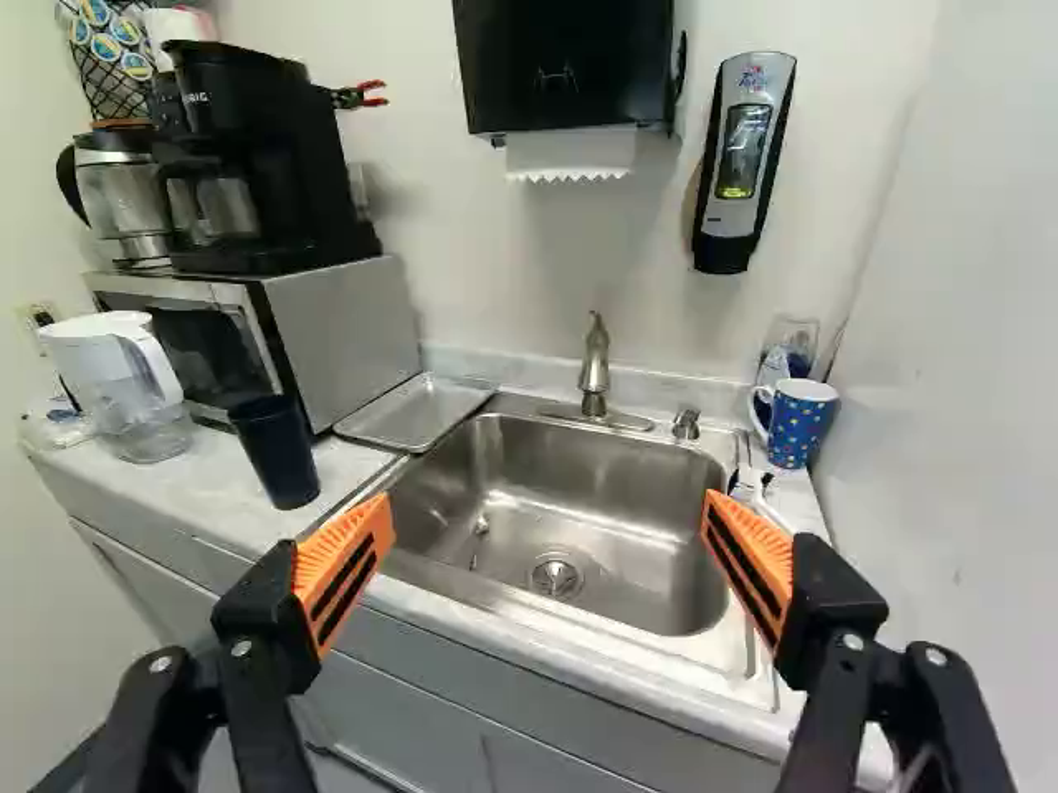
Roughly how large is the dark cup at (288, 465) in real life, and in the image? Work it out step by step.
Real span ≈ 17.4 cm
Opposite edges: (257, 398), (306, 503)
Span in pixels = √((306 - 257)² + (503 - 398)²) = 116 px
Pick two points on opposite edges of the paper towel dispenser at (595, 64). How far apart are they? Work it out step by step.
Real span ≈ 27.8 cm
Opposite edges: (461, 67), (669, 63)
Span in pixels = √((669 - 461)² + (67 - 63)²) = 208 px
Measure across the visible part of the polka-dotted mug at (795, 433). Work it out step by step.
Real span ≈ 15.0 cm
Opposite edges: (795, 379), (795, 468)
Span in pixels = 468 - 379 = 89 px
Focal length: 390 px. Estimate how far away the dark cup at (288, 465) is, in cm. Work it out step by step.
Depth = focal length × real span / span in pixels = 390 × 17.4 / 116 = 58.5 cm
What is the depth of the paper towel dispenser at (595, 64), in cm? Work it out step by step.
Depth = focal length × real span / span in pixels = 390 × 27.8 / 208 = 52.1 cm
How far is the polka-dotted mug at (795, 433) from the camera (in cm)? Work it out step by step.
Depth = focal length × real span / span in pixels = 390 × 15.0 / 89 = 65.7 cm
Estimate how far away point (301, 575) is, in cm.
12.4
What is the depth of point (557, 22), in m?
0.473
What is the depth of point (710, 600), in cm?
49.2
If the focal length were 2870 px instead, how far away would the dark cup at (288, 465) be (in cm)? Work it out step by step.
Depth = focal length × real span / span in pixels = 2870 × 17.4 / 116 = 430.5 cm
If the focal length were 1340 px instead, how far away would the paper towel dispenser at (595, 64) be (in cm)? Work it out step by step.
Depth = focal length × real span / span in pixels = 1340 × 27.8 / 208 = 179.1 cm
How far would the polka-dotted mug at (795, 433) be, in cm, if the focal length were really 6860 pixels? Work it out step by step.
Depth = focal length × real span / span in pixels = 6860 × 15.0 / 89 = 1156.2 cm
